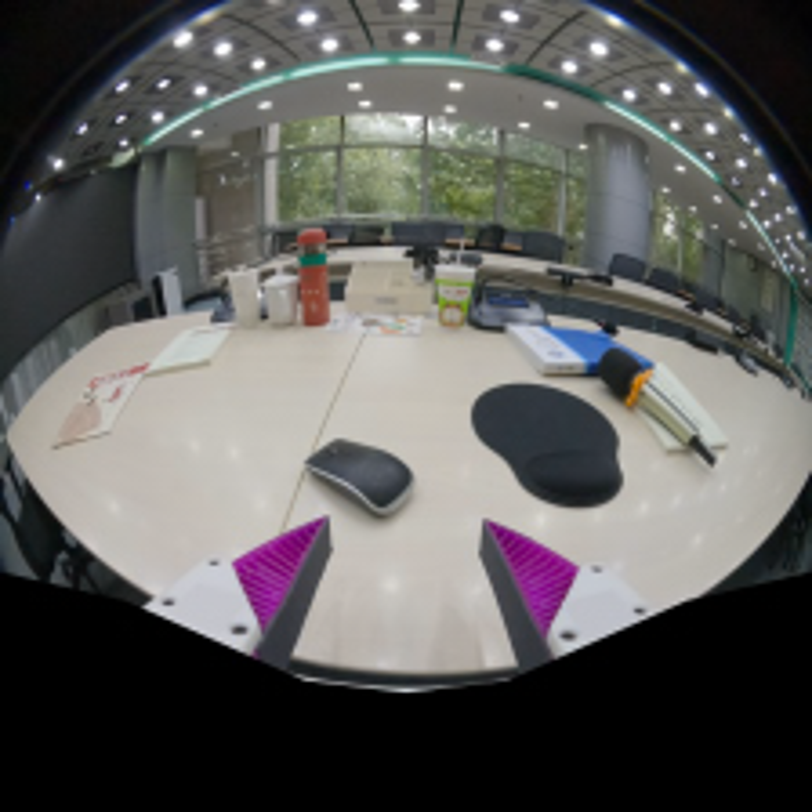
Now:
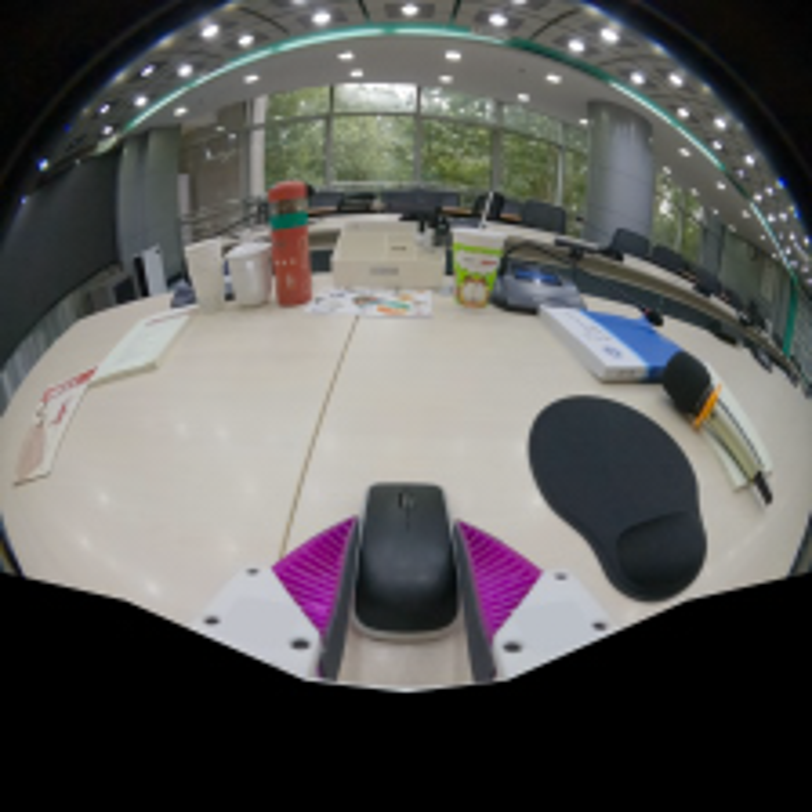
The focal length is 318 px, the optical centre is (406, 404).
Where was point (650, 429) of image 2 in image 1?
[577, 404]
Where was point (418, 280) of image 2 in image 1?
[412, 307]
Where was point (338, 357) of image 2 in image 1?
[350, 359]
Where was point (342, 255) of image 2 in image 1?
[354, 288]
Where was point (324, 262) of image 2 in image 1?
[339, 293]
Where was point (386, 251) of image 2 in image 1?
[388, 285]
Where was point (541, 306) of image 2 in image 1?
[507, 324]
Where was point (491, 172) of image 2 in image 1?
[495, 201]
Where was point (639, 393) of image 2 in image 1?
[578, 383]
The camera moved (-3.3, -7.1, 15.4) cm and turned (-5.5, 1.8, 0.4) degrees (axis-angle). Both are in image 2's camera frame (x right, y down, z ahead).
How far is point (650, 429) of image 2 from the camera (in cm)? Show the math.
In image 1: (577, 404)
Lens distortion: too large to triangulate
Estimated depth: about 28.2 cm
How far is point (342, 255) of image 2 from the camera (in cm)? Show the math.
In image 1: (354, 288)
Lens distortion: too large to triangulate
Estimated depth: about 59.1 cm
